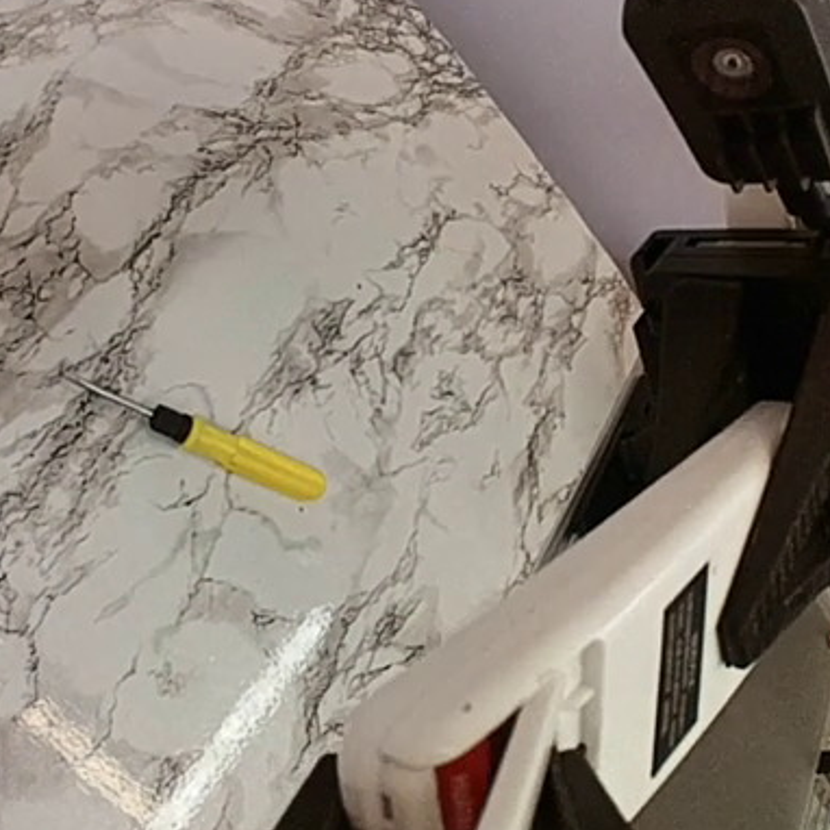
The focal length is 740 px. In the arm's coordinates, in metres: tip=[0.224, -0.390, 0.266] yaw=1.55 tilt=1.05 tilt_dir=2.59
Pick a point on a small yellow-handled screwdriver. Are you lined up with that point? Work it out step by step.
Small yellow-handled screwdriver: at (235, 453)
Spot straight below the gripper: (66, 716)
Offset right in the image ≈ 0.068 m
Offset up in the image ≈ 0.134 m
Image right, in the arm's axes = (cos(yaw), sin(yaw)) = (cos(1.55), sin(1.55)) = (0.021, 1.000)
Image up, in the arm's axes = (-sin(yaw), cos(yaw)) = (-1.000, 0.021)
Move = offset right * image right + offset up * image up = 0.068 * (0.021, 1.000) + 0.134 * (-1.000, 0.021) = (-0.133, 0.071) m
Goal = tip + move = (0.224, -0.390) + (-0.133, 0.071) = (0.091, -0.319) m
Distance to move = sqrt((-0.133)^2 + 0.071^2) = 0.151 m
Lined up (within 0.02 m)? 0.151 >= 0.02, so no
